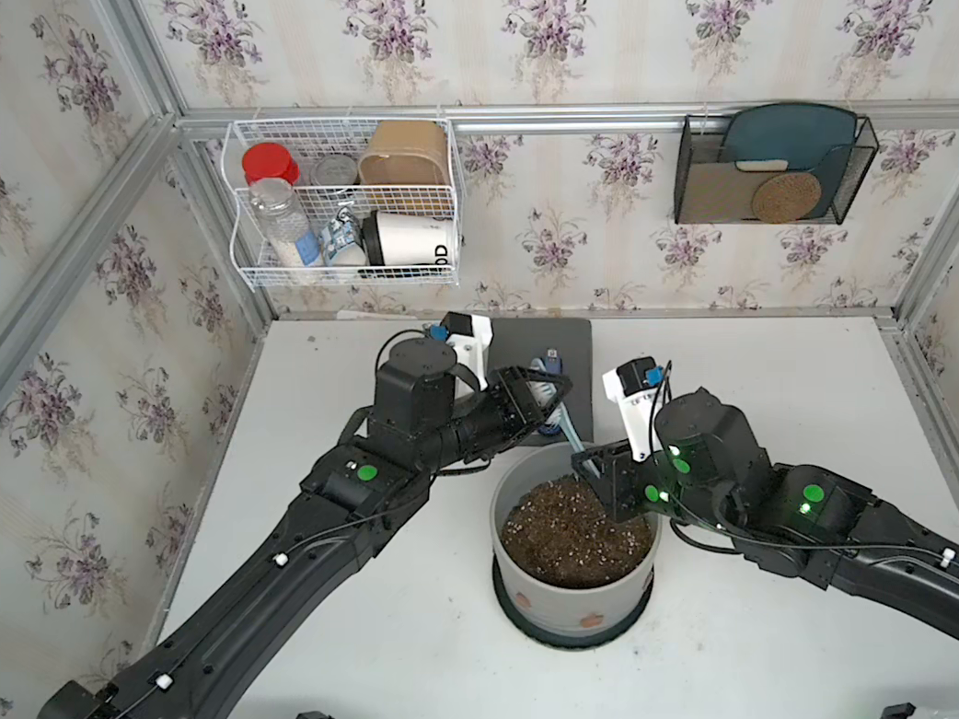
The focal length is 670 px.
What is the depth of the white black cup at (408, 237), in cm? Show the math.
Edge pixels: (363, 237), (454, 237)
Actual span ~ 12.2 cm
Apparent span = 454 - 363 = 91 px
Depth = focal length * actual span / apparent span = 670 * 12.2 / 91 = 89.8 cm
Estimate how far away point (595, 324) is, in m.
1.224
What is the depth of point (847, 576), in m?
0.482
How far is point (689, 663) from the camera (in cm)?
84.3
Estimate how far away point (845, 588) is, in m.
0.492
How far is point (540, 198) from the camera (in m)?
1.099
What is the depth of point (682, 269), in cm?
121.1
